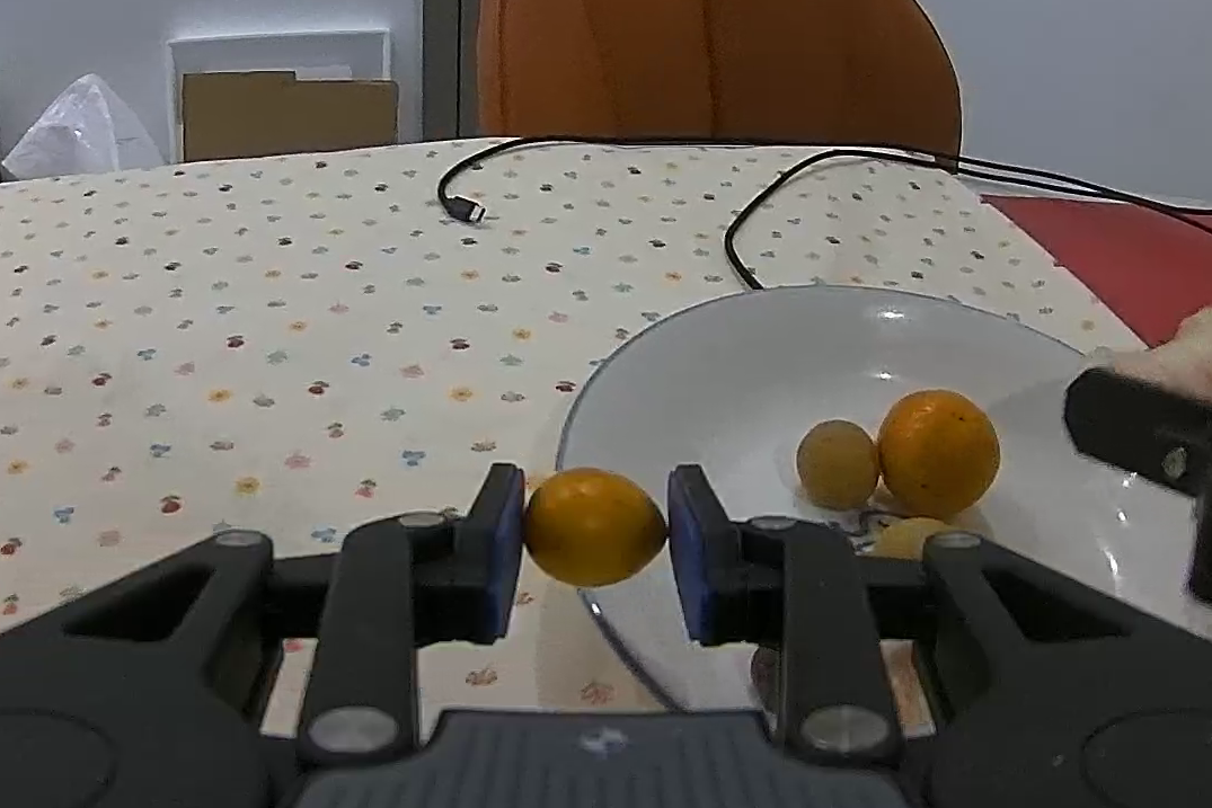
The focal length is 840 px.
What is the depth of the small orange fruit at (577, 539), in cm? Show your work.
True size ≈ 2.1 cm
Edge pixels: (546, 571), (634, 484)
Apparent size = √((634 - 546)² + (571 - 484)²) = 124 px
Depth = focal length × true size / apparent size = 840 × 2.1 / 124 = 14.2 cm
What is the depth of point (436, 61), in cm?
159.9
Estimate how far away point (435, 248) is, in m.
0.382
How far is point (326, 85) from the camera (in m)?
1.528
